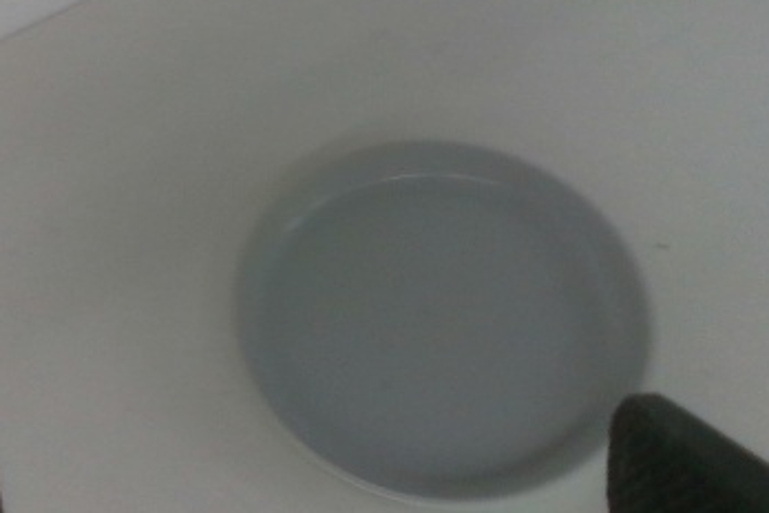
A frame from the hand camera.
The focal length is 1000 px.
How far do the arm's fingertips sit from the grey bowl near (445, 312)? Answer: 389 mm.
